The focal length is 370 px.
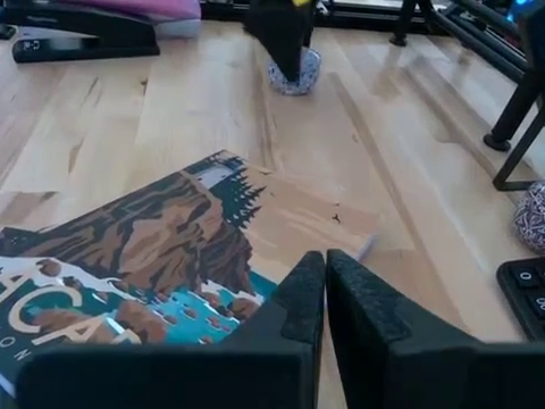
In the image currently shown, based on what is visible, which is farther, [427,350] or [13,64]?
[13,64]

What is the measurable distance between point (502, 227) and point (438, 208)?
5.5 cm

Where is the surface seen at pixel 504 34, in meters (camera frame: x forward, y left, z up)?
(0.351, -0.231, 0.169)

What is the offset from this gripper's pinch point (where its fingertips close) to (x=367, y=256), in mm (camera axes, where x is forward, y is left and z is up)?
(162, -53, -20)

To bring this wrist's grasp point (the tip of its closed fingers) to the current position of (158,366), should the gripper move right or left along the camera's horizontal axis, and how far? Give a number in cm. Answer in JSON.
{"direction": "left", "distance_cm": 2.8}

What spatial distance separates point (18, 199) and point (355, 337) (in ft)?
0.962

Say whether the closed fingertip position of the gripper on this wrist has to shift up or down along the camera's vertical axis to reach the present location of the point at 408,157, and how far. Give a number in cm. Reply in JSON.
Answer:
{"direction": "up", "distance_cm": 6.5}

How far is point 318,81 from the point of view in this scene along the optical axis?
0.465 metres

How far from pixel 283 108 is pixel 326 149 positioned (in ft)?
0.266

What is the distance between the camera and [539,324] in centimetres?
22.5

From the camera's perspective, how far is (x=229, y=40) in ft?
1.730

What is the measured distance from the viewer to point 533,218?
0.279m

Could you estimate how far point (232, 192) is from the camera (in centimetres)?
28.3

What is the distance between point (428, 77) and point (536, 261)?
0.333 meters

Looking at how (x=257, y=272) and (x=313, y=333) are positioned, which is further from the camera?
(x=257, y=272)

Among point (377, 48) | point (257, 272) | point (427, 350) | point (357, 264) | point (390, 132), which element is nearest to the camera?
point (427, 350)

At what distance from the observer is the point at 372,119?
1.348ft

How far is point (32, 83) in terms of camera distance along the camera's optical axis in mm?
396

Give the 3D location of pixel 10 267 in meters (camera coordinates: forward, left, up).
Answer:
(0.195, 0.133, -0.032)

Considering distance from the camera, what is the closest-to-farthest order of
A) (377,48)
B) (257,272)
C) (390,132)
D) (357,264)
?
(357,264)
(257,272)
(390,132)
(377,48)

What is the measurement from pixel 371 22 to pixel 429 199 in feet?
1.373

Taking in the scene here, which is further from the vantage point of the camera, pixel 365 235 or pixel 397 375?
pixel 365 235

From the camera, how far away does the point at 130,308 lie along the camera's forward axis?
0.600 ft

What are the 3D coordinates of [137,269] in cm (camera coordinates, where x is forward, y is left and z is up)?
(20.5, 7.3, -3.5)

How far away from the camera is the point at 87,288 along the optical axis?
19.1cm

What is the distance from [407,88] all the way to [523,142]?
202mm

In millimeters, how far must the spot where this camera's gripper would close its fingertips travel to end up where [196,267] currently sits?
121
